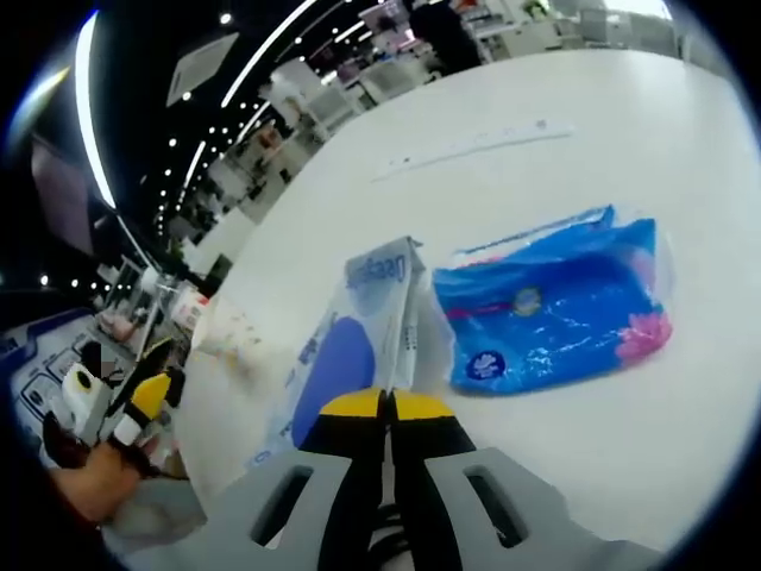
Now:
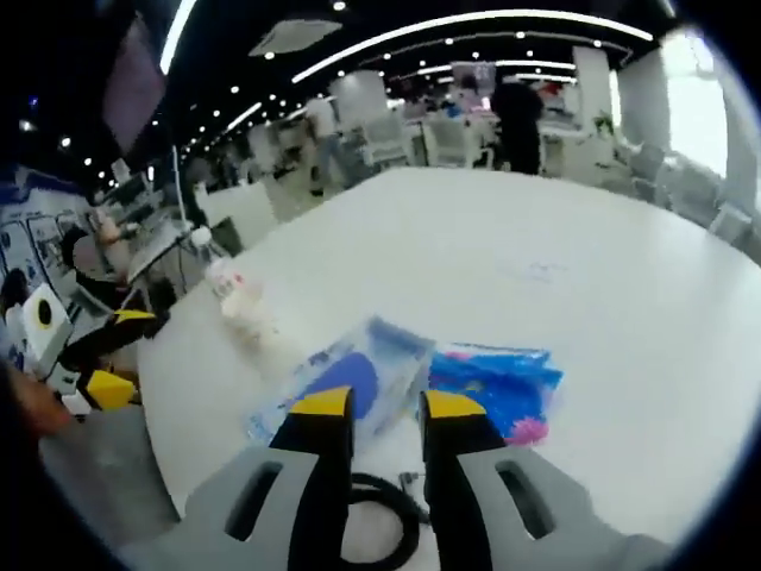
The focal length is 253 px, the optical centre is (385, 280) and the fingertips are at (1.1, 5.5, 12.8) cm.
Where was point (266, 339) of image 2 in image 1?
[248, 354]
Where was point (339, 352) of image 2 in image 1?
[324, 330]
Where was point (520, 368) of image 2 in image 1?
[584, 240]
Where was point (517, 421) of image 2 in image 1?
[621, 330]
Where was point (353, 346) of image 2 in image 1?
[336, 313]
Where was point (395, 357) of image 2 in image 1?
[379, 296]
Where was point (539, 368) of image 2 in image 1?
[610, 231]
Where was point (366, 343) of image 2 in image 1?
[350, 300]
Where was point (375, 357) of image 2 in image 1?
[362, 313]
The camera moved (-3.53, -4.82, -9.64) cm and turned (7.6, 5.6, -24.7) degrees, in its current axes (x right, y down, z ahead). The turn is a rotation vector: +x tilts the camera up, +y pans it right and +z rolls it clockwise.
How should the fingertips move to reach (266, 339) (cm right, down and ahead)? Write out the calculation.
In image 1: (248, 354)
Lens distortion: too large to triangulate
Depth by eye: about 32.0 cm
Right of the camera: about -16.7 cm
Down from the camera: about 8.3 cm
Offset = (right, down, depth) - fingertips = (-16.7, 8.3, 32.0) - (1.1, 5.5, 12.8) = (-17.8, 2.8, 19.2) cm
Between the fingers? no
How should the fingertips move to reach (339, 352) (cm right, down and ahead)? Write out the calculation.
In image 1: (324, 330)
Lens distortion: small
With the camera's turn undone = (324, 330) rotated by (-7.6, -5.6, 24.7) degrees = (272, 329)
Parallax in x = 272 - 339 = -67 px
Pixels from centre = 272 - 385 = -113 px
Depth = (focal length * move right - pixels from centre * move ahead) / parallax = (253 * (-3.53) - (-113) * (-9.64)) / (-67) = (-893.09 - 1089.32) / (-67) = -1982.41 / (-67) = 29.6 cm
Right of the camera: about -5.7 cm
Down from the camera: about 8.8 cm
Offset = (right, down, depth) - fingertips = (-5.7, 8.8, 29.6) - (1.1, 5.5, 12.8) = (-6.8, 3.3, 16.8) cm
Between the fingers? no
